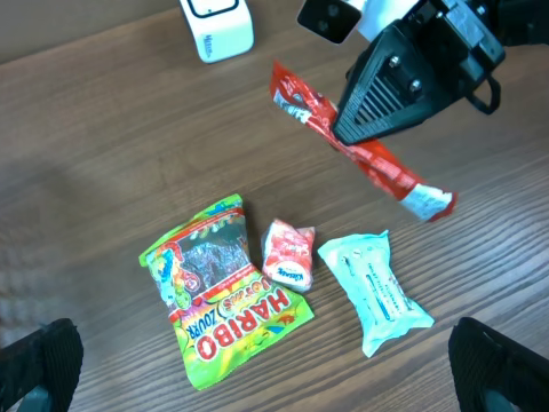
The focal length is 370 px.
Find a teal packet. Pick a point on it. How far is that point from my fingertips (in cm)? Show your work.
Where the fingertips would meet: at (263, 338), depth: about 9.5 cm
Teal packet: at (356, 253), depth: about 40.3 cm
Forward = object depth - fingertip depth = 40.3 - 9.5 = 30.8 cm
Right of the fingertips: about 9.7 cm
Down from the fingertips: about 1.7 cm
Straight-line distance = sqrt(forward^2 + right^2 + down^2) = sqrt(30.8^2 + 9.7^2 + 1.7^2) = 32.3 cm
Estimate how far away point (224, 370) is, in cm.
37.4
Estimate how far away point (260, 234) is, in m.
0.453
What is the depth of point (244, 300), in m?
0.385
